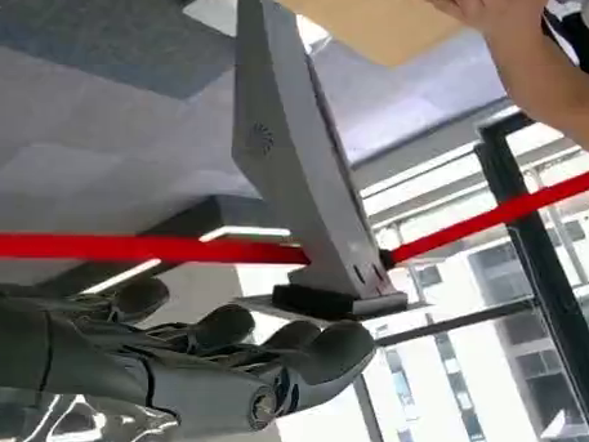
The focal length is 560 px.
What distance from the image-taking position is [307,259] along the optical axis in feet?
4.616

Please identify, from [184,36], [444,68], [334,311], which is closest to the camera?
[334,311]

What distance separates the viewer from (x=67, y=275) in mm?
3816

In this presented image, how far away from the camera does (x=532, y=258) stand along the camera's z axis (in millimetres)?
3454

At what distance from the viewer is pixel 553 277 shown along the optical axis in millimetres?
3410

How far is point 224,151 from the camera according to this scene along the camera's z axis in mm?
2842

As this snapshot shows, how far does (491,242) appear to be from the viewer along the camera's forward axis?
3.631m

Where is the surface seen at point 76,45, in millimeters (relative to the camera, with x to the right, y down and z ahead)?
(-672, -540, 1626)

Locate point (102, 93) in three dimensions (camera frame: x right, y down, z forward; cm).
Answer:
(-70.4, -46.7, 195.4)

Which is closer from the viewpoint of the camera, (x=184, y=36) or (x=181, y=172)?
(x=184, y=36)

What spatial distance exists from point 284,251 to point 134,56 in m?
0.895

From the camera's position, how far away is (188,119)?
2360mm

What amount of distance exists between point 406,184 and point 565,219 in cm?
95.5

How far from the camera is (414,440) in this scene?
380.2 cm

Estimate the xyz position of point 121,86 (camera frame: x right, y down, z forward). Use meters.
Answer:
(-0.632, -0.489, 1.956)

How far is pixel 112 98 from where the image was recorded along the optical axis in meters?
2.014

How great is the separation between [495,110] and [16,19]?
2.919 m

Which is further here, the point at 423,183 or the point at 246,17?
the point at 423,183

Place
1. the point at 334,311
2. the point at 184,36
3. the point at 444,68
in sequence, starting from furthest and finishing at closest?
the point at 444,68
the point at 184,36
the point at 334,311

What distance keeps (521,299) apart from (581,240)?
48.4cm

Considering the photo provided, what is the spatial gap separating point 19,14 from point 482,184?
303.1 centimetres

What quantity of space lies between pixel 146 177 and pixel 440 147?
189.1 centimetres

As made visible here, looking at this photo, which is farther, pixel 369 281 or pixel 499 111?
pixel 499 111
